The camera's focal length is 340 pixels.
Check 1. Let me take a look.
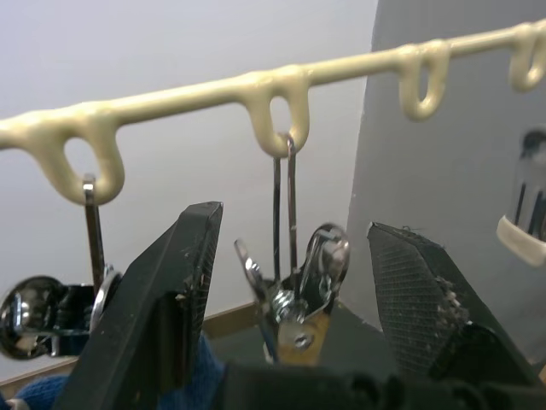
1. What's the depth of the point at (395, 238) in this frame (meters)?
0.091 meters
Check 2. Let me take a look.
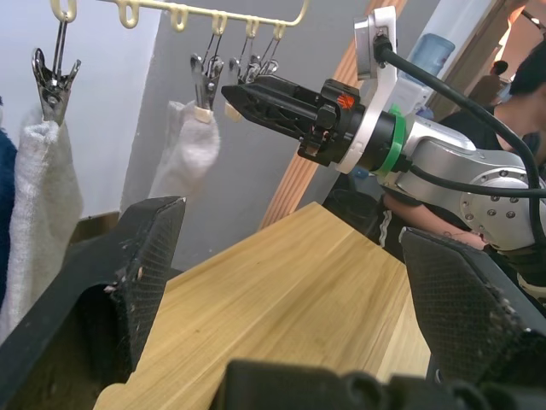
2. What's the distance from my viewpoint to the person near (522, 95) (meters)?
0.821 meters
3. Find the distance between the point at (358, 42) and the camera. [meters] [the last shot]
0.225 meters
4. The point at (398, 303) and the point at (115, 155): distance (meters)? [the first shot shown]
0.094 meters
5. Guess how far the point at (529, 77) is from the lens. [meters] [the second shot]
0.805 meters
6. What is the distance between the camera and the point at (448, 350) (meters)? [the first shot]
0.066 meters
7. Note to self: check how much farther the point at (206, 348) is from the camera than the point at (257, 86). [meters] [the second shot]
0.086 meters
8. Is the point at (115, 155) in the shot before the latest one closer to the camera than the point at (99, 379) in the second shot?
no
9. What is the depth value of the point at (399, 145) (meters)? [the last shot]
0.249 meters
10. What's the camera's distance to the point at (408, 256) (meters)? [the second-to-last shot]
0.082 meters
